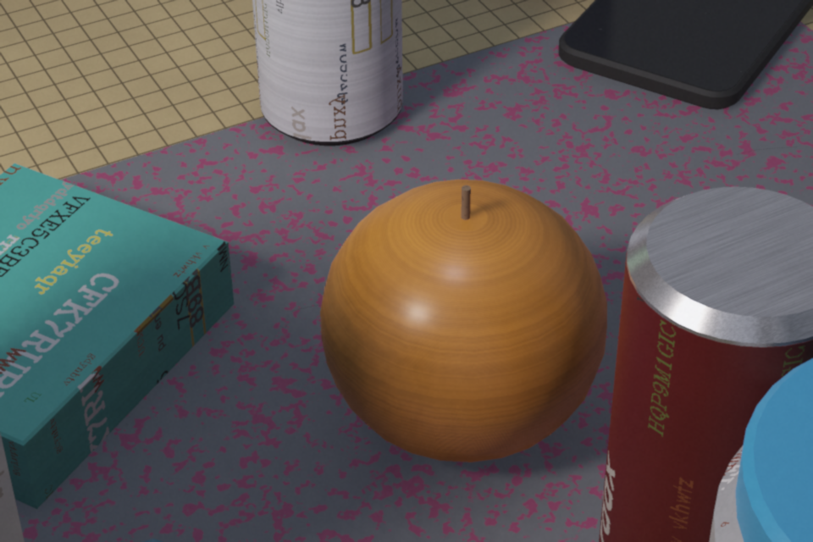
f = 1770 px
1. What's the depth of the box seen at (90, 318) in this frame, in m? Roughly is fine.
~0.53 m.
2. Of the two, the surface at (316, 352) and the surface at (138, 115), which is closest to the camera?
The surface at (316, 352).
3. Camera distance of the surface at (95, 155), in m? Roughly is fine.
~0.64 m.
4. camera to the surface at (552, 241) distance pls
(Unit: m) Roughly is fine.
~0.49 m.
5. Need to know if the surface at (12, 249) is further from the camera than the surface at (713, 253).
Yes.
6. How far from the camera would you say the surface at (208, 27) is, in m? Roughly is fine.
~0.71 m.
